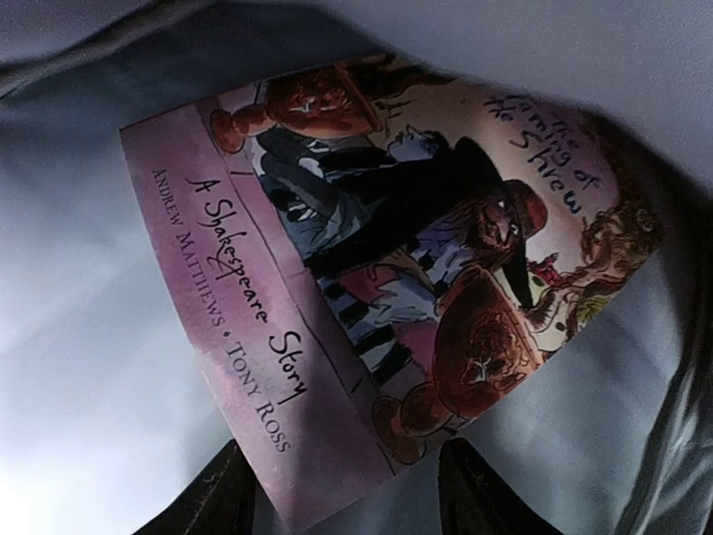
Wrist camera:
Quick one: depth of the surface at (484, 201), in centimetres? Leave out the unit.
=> 11.5
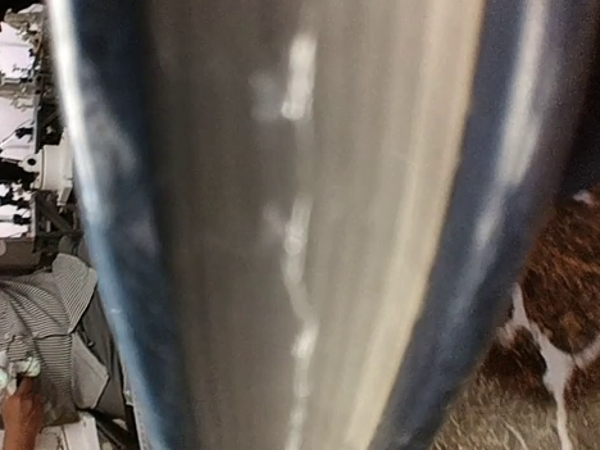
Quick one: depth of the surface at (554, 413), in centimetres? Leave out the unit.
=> 14.4
